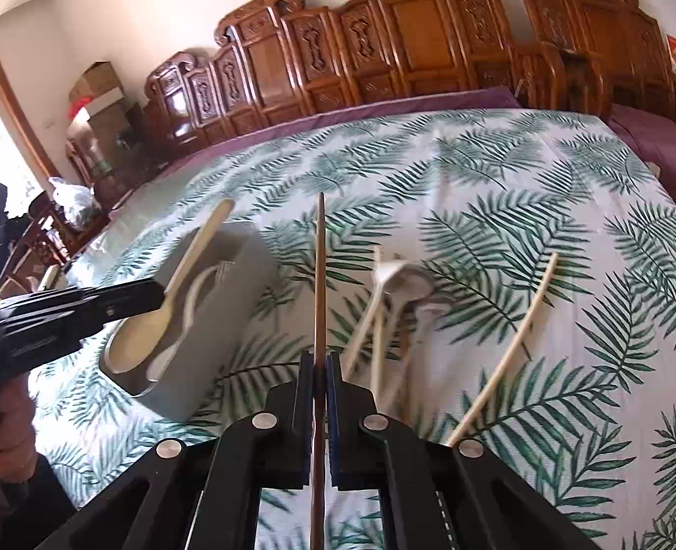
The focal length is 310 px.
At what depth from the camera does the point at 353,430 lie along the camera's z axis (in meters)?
0.078

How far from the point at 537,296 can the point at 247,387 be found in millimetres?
242

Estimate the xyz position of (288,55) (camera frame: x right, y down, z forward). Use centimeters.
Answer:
(-20.5, -99.9, 111.4)

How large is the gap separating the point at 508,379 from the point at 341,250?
0.204m

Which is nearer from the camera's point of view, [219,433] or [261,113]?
[219,433]

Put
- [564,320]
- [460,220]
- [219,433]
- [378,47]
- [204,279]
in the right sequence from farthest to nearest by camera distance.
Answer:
[378,47]
[204,279]
[460,220]
[219,433]
[564,320]

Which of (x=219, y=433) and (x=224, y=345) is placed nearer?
(x=219, y=433)

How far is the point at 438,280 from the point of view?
249 millimetres

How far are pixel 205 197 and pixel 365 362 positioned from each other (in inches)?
20.29

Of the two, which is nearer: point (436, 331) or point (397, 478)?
point (397, 478)

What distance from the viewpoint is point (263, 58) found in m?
1.158

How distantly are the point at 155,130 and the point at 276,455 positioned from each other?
86.98 inches

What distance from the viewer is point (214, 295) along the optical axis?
0.242 meters

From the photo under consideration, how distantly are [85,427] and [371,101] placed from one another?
1.346m

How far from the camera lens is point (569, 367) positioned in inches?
6.24

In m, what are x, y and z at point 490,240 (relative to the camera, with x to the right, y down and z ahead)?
(0.144, -0.033, 0.262)

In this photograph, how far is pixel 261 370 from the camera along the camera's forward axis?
237 mm

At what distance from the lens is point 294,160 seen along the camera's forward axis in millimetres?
550

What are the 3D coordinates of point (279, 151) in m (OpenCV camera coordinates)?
(-0.124, -0.270, 0.622)

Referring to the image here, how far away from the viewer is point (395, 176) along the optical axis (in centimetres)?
39.2

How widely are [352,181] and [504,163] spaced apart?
8.48 inches

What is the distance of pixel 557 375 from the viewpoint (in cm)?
15.8

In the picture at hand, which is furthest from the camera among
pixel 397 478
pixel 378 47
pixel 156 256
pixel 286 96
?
pixel 286 96
